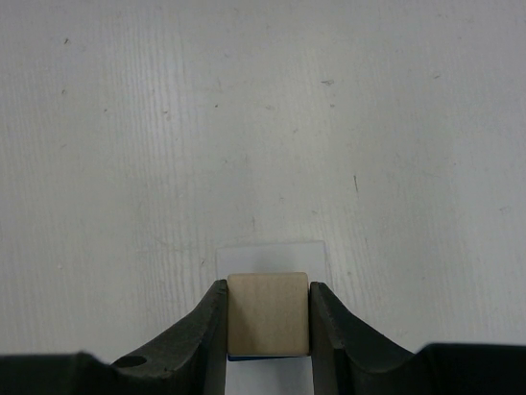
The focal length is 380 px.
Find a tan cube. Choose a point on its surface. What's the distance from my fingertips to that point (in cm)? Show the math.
Where the fingertips would meet: at (272, 282), depth ≈ 14.9 cm
Tan cube: at (268, 317), depth ≈ 13.5 cm
Ahead = object depth − fingertip depth = 13.5 − 14.9 = -1.4 cm
Right of the fingertips ≈ -0.2 cm
Down from the fingertips ≈ 1.1 cm
Total distance = √(ahead² + right² + down²) = √((-1.4)² + (-0.2)² + 1.1²) = 1.8 cm
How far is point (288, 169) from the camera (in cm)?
21.6
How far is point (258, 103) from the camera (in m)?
0.220
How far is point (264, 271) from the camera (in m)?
0.197
